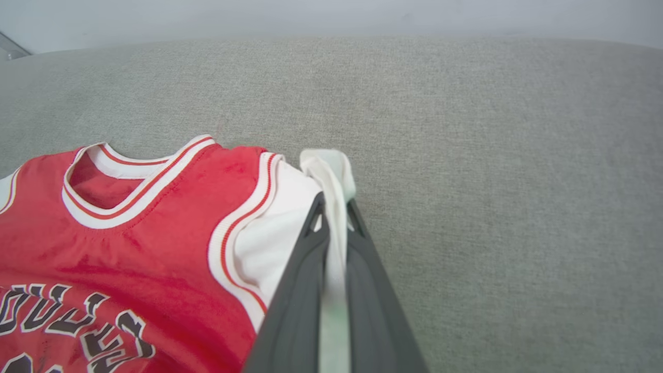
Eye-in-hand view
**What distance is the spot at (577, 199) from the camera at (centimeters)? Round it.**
17 centimeters

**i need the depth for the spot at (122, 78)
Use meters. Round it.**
0.30 meters

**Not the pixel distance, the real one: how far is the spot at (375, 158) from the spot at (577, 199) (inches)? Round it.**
6 inches

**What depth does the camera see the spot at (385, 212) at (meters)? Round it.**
0.18 meters

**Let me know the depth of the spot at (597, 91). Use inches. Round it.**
8 inches

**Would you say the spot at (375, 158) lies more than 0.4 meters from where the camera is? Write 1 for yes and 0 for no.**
0

